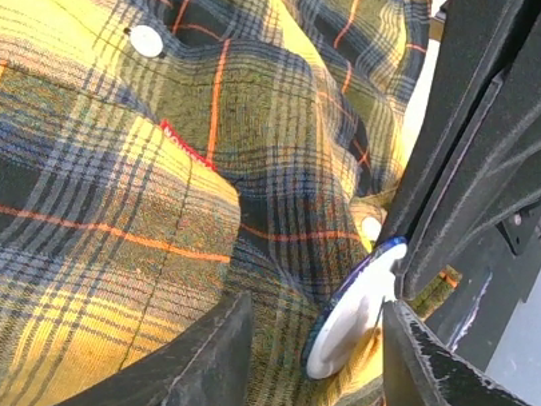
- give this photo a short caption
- a black gripper holds a white oval piece with a blue rim against a plaid shirt.
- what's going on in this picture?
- a close-up of rumpled yellow, navy and orange plaid fabric with white buttons and a small red tag, with black gripper parts around a shiny white oval object with a blue edge.
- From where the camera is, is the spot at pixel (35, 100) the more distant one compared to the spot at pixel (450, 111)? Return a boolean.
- True
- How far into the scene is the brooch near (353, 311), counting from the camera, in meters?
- 0.136 m
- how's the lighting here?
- bright and warm, with some strong shadows
